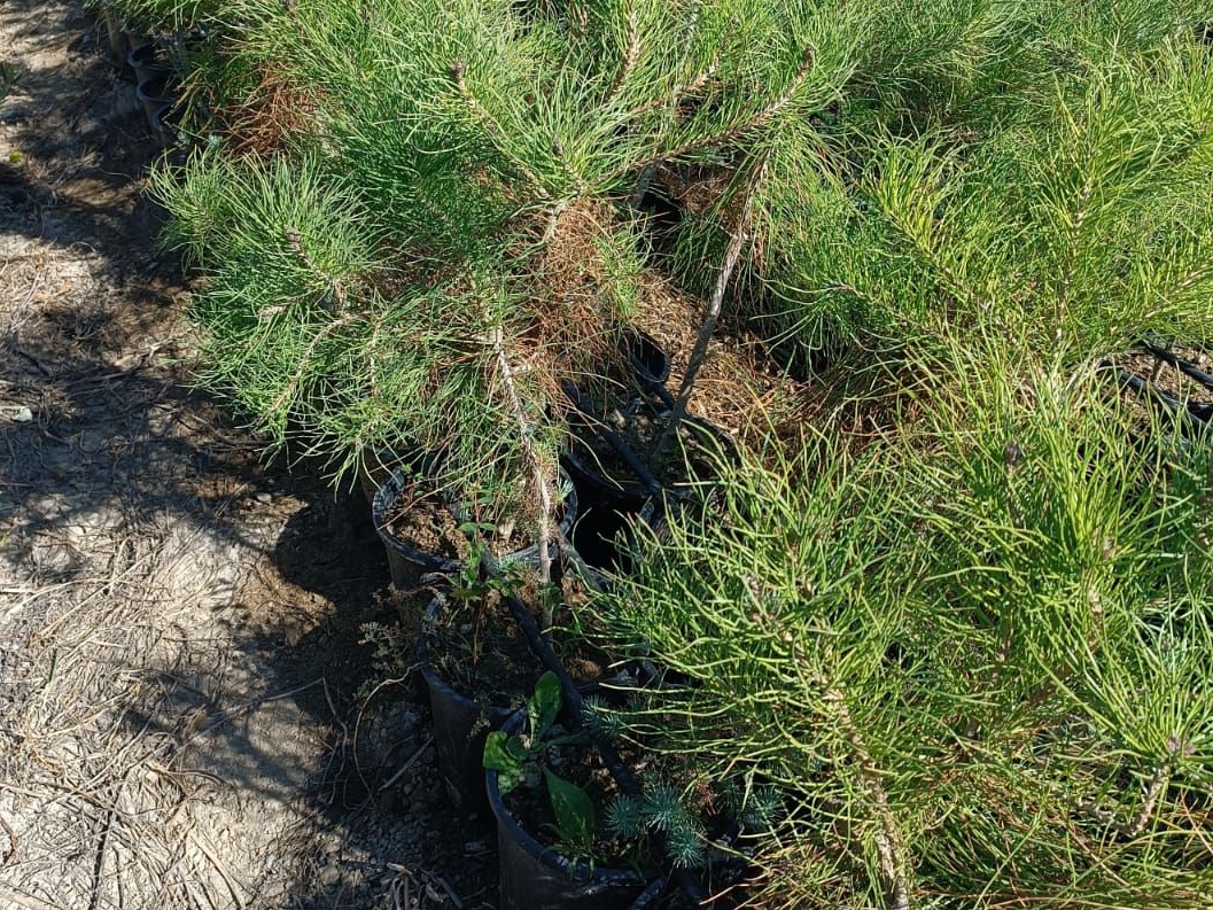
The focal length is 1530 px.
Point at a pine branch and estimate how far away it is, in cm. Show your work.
Pixel: (712, 308)
Opposite edges: (656, 455), (767, 157)
Span in pixels = sqrt((767 - 656)^2 + (455 - 157)^2) = 318 px
True span ≈ 28.5 cm
Depth = focal length * true span / span in pixels = 1530 * 28.5 / 318 = 137.1 cm
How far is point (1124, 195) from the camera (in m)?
1.12
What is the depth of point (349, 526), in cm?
176.3
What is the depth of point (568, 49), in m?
1.30
